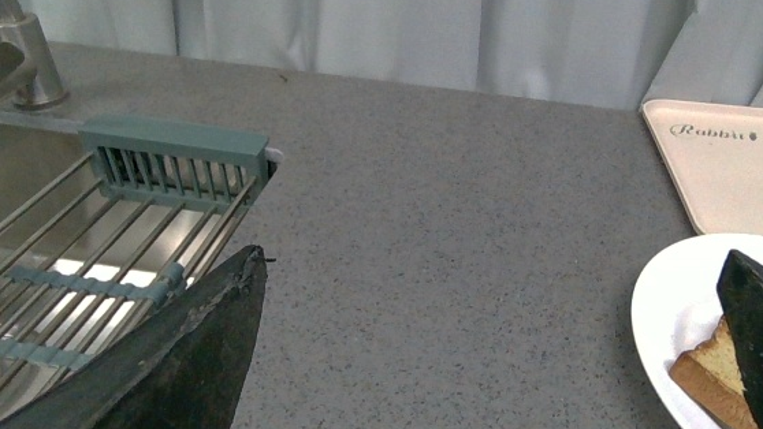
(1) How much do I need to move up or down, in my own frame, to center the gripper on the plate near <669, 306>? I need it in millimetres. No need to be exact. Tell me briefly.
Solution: Go 207 millimetres down.
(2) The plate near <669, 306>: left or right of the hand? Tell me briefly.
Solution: Should be right.
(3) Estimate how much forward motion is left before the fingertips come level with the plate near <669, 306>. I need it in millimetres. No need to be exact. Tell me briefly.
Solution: 202 millimetres forward.
